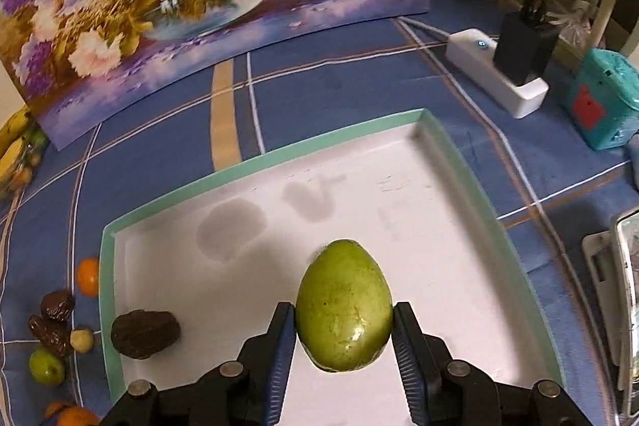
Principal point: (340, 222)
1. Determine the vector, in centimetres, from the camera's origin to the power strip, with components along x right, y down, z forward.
(13.4, -18.8, 26.2)
